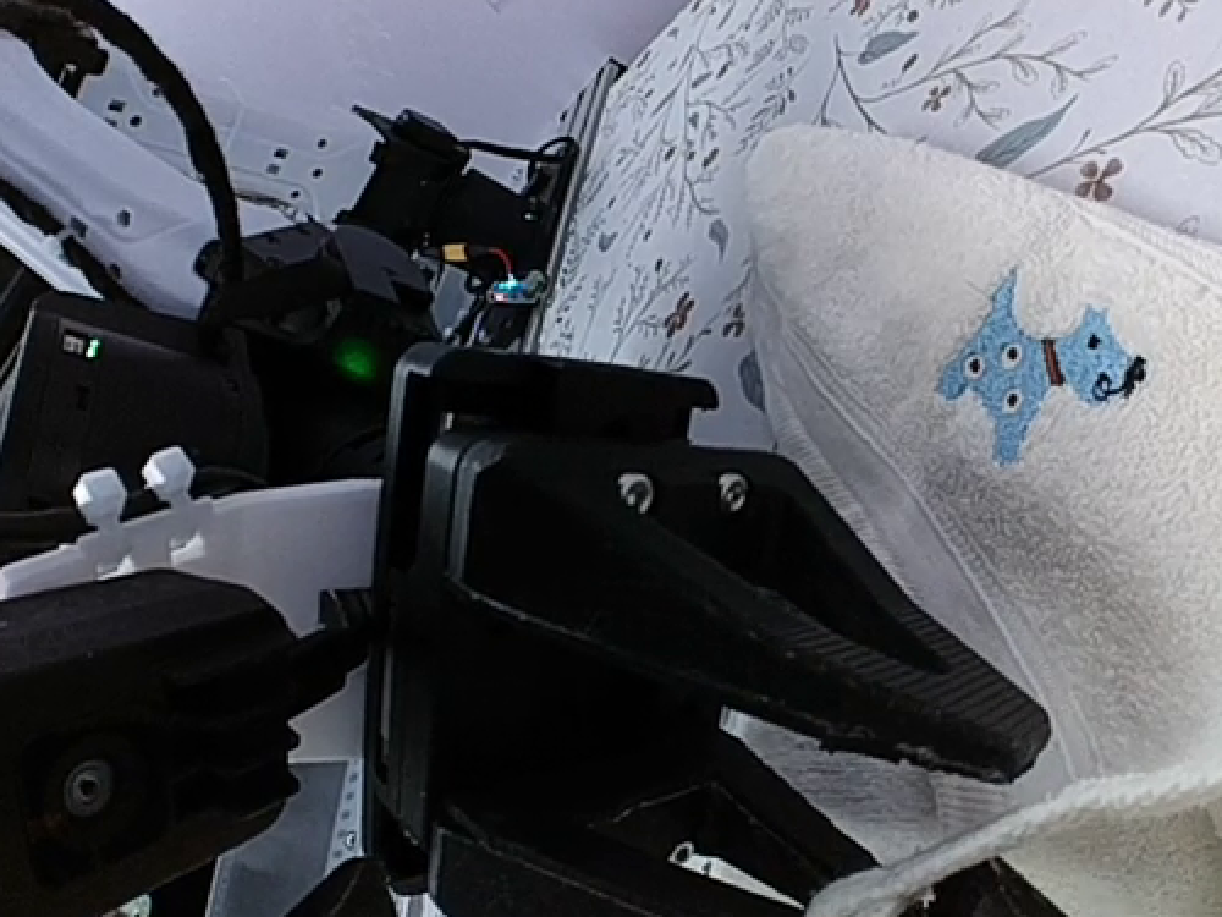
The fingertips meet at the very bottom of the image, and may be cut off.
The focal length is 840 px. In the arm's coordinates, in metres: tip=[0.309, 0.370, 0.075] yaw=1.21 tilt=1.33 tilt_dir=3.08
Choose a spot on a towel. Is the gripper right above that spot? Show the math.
Towel: pixel (1130, 448)
Spot straight below the gripper: (727, 910)
Gap right in the image: about 0.062 m
Gap up in the image: about 0.061 m
Image right, in the arm's axes = (cos(yaw), sin(yaw)) = (cos(1.21), sin(1.21)) = (0.353, 0.936)
Image up, in the arm's axes = (-sin(yaw), cos(yaw)) = (-0.936, 0.353)
Move = gap right * image right + gap up * image up = 0.062 * (0.353, 0.936) + 0.061 * (-0.936, 0.353) = (-0.035, 0.080) m
New position = tip + move = (0.309, 0.370) + (-0.035, 0.080) = (0.274, 0.450) m
Distance to move = sqrt((-0.035)^2 + 0.080^2) = 0.087 m
Lined up (within 0.02 m)? 0.087 >= 0.02, so no
